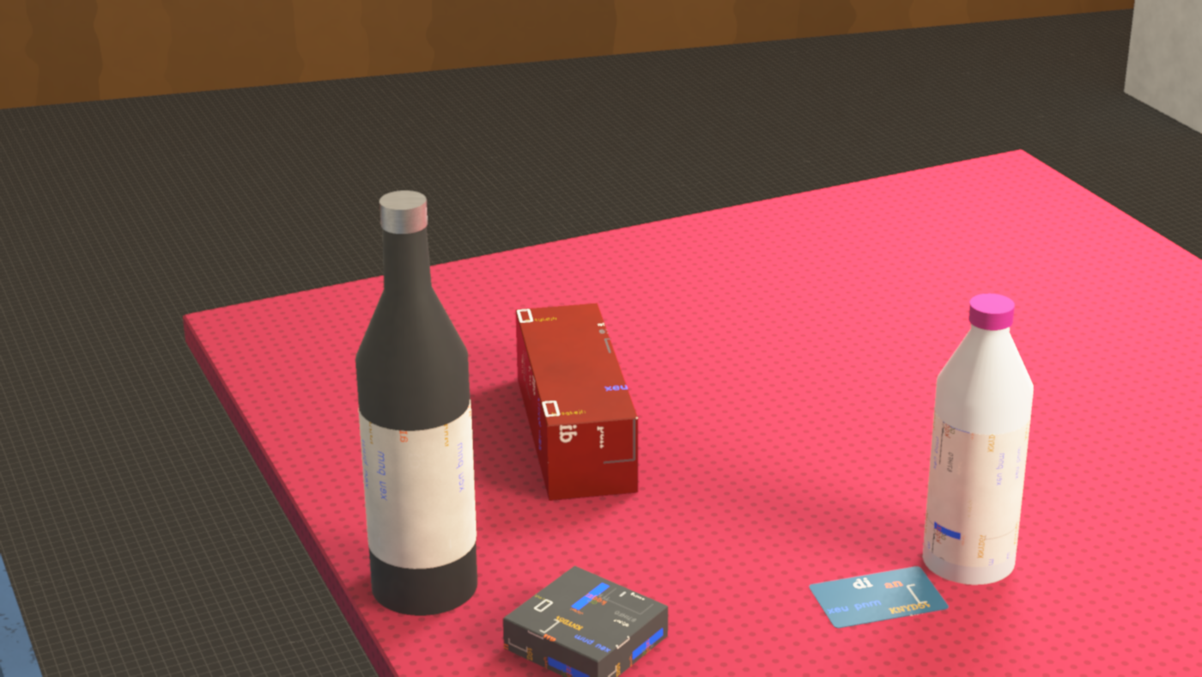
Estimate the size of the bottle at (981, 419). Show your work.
True size ≈ 21.5 cm
Edge pixels: (967, 584), (992, 293)
Size in pixels = √((992 - 967)² + (584 - 293)²) = 292 px
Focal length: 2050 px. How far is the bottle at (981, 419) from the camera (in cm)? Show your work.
Depth = focal length · true size / size in pixels = 2050 · 21.5 / 292 = 150.9 cm
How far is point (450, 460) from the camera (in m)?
1.388
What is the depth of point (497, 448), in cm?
163.7
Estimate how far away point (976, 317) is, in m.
1.392
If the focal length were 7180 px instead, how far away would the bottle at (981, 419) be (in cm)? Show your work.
Depth = focal length · true size / size in pixels = 7180 · 21.5 / 292 = 528.7 cm
